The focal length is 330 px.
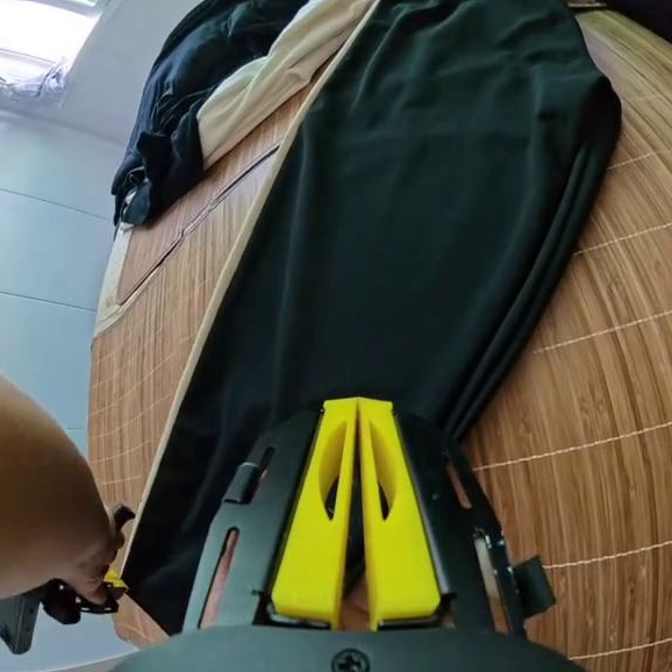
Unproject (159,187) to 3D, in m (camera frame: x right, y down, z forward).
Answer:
(-0.466, -0.415, 0.785)

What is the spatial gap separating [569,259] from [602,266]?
2.8cm

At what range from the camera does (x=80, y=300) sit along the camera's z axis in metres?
1.558

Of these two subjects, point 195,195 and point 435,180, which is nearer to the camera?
point 435,180

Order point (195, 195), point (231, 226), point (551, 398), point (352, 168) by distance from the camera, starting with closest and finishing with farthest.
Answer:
point (551, 398) → point (352, 168) → point (231, 226) → point (195, 195)

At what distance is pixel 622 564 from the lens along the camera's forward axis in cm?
13.4

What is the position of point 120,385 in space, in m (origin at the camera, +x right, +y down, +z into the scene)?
(-0.569, 0.103, 0.757)

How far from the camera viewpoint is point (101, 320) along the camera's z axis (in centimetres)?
94.1

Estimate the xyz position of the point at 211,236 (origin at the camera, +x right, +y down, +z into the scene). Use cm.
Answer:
(-22.9, -19.0, 58.2)

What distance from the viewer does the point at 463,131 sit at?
0.302m

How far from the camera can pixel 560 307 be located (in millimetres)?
219

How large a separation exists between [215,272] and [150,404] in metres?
0.314

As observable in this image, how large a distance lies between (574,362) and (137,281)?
3.178 ft

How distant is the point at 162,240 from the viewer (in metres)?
0.781

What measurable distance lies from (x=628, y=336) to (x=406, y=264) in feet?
0.644

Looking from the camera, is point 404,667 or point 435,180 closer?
point 404,667

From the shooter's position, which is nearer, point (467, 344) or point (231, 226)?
point (467, 344)

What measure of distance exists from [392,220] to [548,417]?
0.230m

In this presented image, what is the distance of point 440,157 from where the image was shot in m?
0.310

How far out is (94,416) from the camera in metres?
0.823

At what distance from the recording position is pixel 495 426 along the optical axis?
8.85 inches

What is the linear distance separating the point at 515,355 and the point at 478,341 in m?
0.031

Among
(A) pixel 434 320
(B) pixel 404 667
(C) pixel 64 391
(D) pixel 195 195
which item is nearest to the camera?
(B) pixel 404 667
